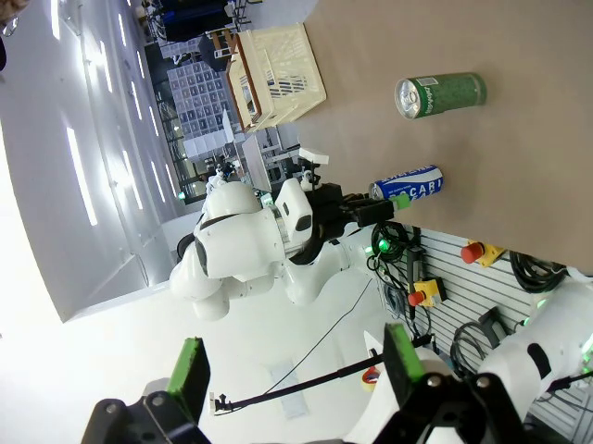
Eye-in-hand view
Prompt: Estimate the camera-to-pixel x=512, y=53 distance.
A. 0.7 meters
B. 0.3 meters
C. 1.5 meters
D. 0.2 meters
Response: B

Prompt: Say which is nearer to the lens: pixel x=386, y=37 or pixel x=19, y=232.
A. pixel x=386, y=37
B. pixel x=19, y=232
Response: A

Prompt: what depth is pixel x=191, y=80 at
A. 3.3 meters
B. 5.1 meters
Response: B

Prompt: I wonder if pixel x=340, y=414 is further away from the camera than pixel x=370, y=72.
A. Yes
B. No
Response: A

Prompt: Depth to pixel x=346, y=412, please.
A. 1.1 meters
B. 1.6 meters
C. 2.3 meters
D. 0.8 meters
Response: B

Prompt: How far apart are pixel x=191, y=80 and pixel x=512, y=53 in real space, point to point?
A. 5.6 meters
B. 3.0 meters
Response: A

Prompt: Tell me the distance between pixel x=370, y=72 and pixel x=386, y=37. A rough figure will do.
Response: 0.1 meters

